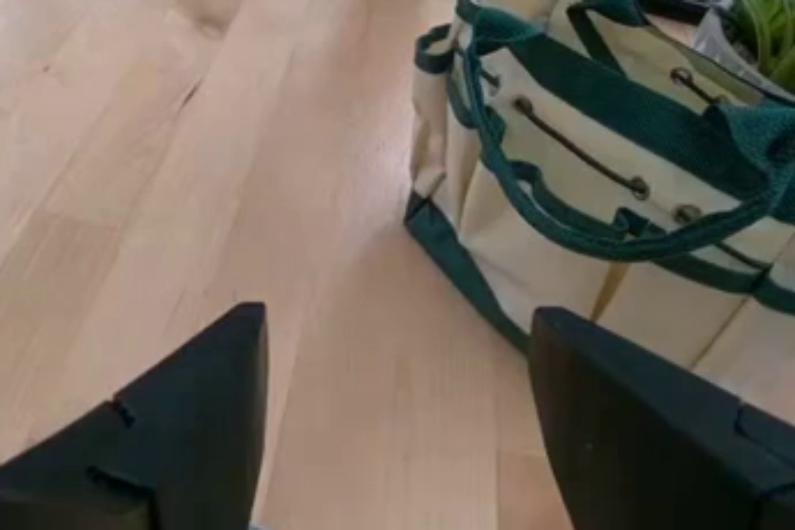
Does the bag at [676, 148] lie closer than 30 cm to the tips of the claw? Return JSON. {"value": true}
